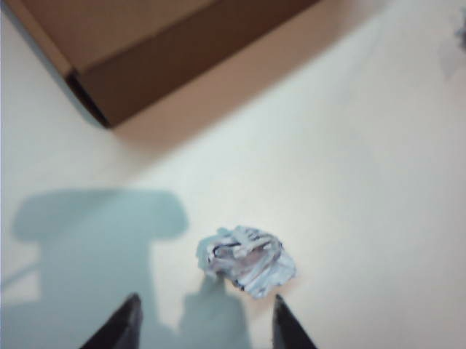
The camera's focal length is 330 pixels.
How far does the box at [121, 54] sit to either side of the jaws (millimeters)? A rough figure will do. Answer in JSON. Positive means left.
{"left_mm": 39}
Along the approach vector, what's the offset from the TCP to the box (millimeters)? A rough figure will do. Answer in JSON.
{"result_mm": 76}
Vertical offset of the box w.r.t. gripper axis, tool frame. Use millimeters. A rough figure will do. Answer in JSON. Positive means up.
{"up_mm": 57}
